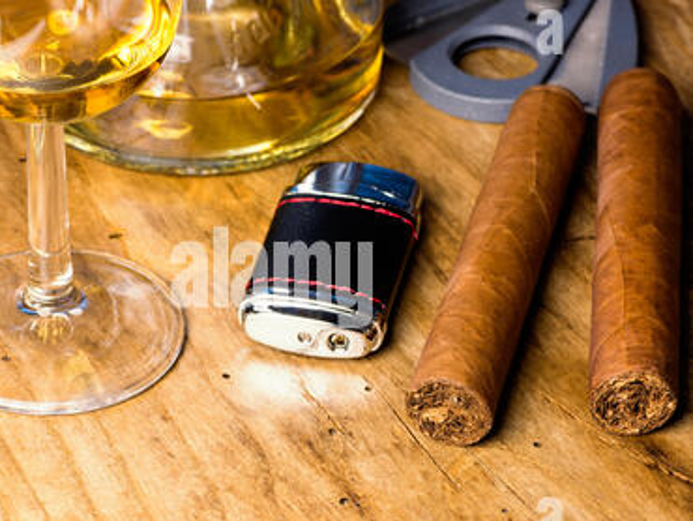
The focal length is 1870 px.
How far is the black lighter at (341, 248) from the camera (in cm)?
48.6
